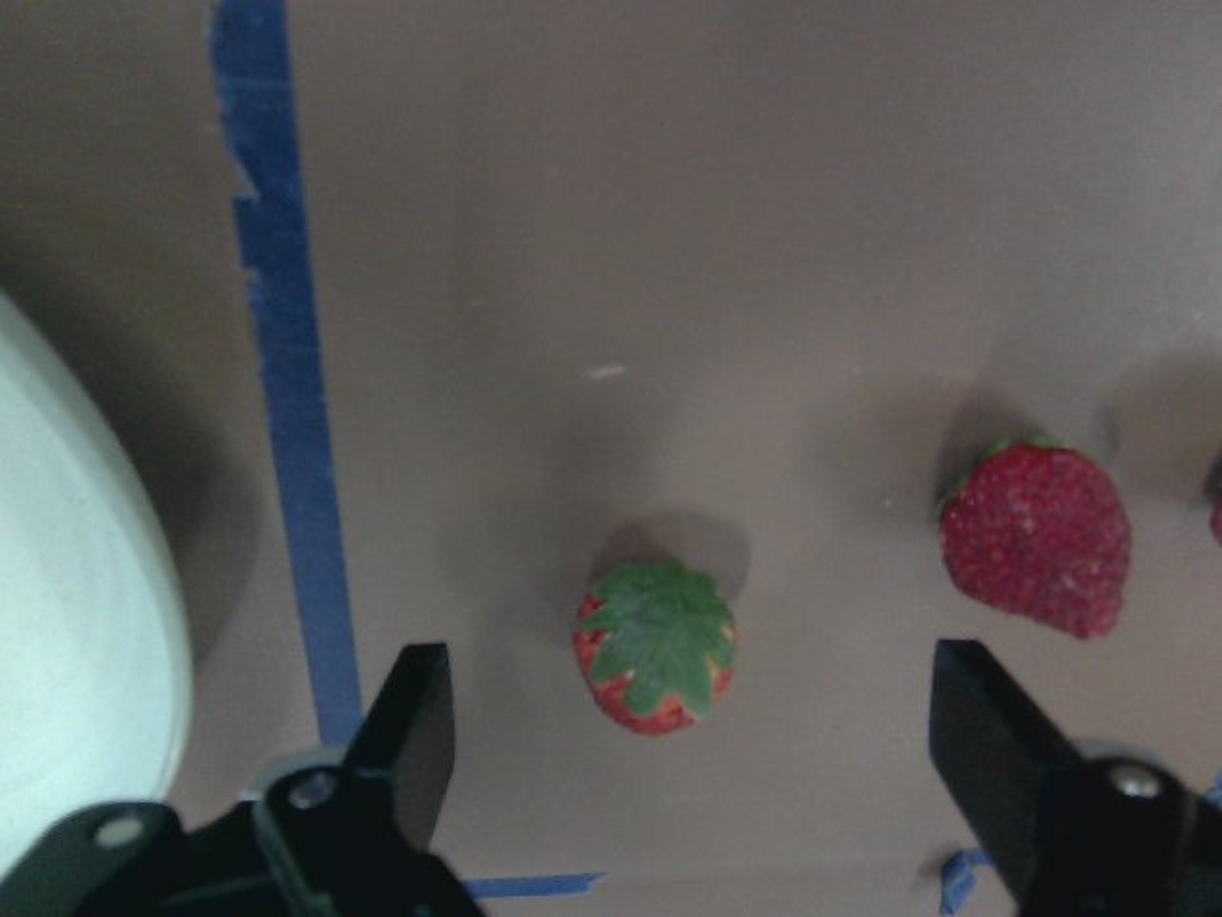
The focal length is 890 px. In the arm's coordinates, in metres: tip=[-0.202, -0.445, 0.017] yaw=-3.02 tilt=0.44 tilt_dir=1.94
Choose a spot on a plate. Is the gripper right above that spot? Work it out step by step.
Plate: pixel (96, 667)
Spot straight below the gripper: (690, 673)
Gap right in the image ≈ -0.104 m
Gap up in the image ≈ 0.006 m
Image right, in the arm's axes = (cos(yaw), sin(yaw)) = (cos(-3.02), sin(-3.02)) = (-0.993, -0.121)
Image up, in the arm's axes = (-sin(yaw), cos(yaw)) = (0.121, -0.993)
Move = gap right × image right + gap up × image up = -0.104 × (-0.993, -0.121) + 0.006 × (0.121, -0.993) = (0.104, 0.007) m
Target = tip + move = (-0.202, -0.445) + (0.104, 0.007) = (-0.098, -0.438) m
Length of the move = √(0.104² + 0.007²) = 0.104 m
Lined up (within 0.02 m)? 0.104 ≥ 0.02, so no
